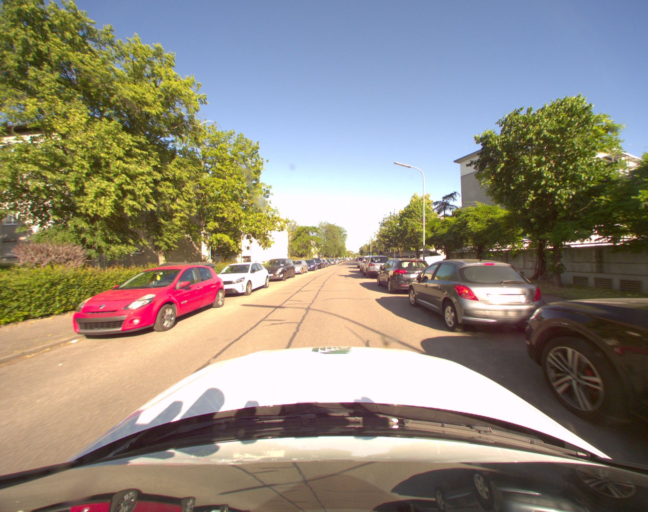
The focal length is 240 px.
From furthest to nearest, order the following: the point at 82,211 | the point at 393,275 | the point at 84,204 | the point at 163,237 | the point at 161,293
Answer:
the point at 163,237
the point at 82,211
the point at 84,204
the point at 393,275
the point at 161,293

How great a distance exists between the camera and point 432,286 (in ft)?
20.3

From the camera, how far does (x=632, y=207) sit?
692 centimetres

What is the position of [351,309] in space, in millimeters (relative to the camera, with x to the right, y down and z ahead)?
(675, 1623, 7216)

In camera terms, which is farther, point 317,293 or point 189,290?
point 317,293

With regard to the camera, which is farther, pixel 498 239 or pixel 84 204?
pixel 498 239

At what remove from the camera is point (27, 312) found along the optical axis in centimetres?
641

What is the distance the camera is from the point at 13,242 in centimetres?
2106

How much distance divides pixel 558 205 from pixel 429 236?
12.4 meters

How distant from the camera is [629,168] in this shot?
7166mm

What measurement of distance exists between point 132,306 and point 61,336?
6.27ft

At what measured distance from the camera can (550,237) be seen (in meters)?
8.85

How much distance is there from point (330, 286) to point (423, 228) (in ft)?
47.2

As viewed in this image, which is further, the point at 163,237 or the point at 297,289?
the point at 163,237

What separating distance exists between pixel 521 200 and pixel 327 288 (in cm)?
891

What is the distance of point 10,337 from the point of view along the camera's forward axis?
5.38 meters

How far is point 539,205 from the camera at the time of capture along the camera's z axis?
10.2 meters

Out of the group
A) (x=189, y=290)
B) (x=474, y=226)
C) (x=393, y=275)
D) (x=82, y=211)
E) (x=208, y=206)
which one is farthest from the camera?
(x=208, y=206)

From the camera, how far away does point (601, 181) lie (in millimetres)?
8273

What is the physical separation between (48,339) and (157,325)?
2.14 metres

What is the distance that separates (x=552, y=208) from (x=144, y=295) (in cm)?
1303

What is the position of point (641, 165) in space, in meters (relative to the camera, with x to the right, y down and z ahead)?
(9.04, -2.55, 7.02)

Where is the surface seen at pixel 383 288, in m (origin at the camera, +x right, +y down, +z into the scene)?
(2.72, 1.65, 11.97)
